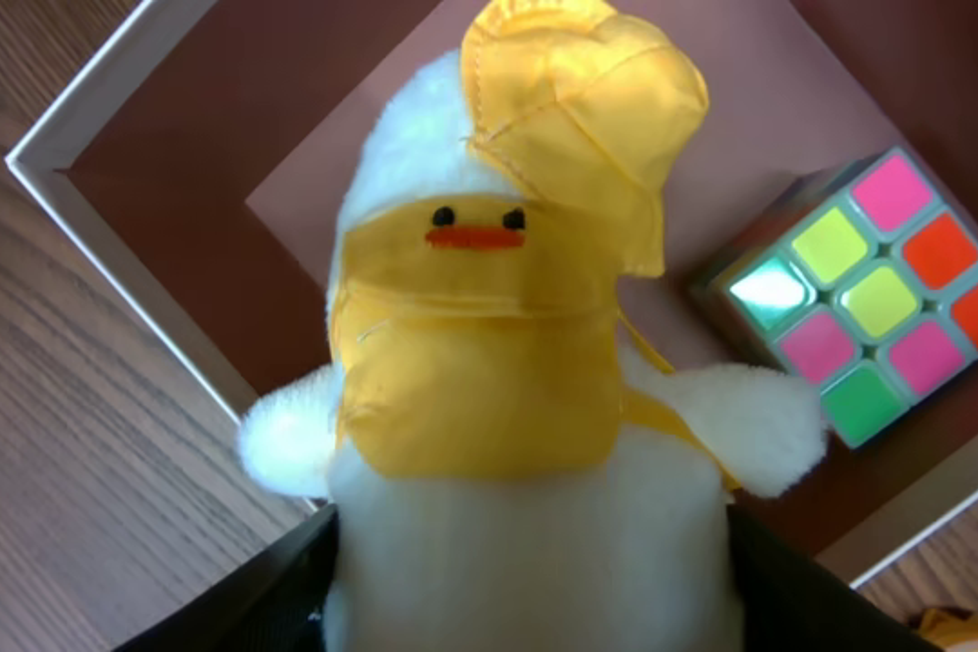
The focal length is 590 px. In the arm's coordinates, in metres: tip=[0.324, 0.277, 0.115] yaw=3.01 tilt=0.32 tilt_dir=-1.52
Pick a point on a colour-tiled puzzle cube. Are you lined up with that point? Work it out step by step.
Colour-tiled puzzle cube: at (859, 290)
Spot straight below the gripper: (524, 539)
Offset right in the picture ≈ 0.081 m
Offset up in the picture ≈ 0.037 m
Picture right, in the arm's axes = (cos(yaw), sin(yaw)) = (cos(3.01), sin(3.01)) = (-0.991, 0.131)
Picture up, in the arm's axes = (-sin(yaw), cos(yaw)) = (-0.131, -0.991)
Move = offset right × picture right + offset up × picture up = 0.081 × (-0.991, 0.131) + 0.037 × (-0.131, -0.991) = (-0.085, -0.026) m
Goal = tip + move = (0.324, 0.277) + (-0.085, -0.026) = (0.239, 0.251) m
Distance to move = √((-0.085)² + (-0.026)²) = 0.089 m
Lined up (within 0.02 m)? 0.089 ≥ 0.02, so no
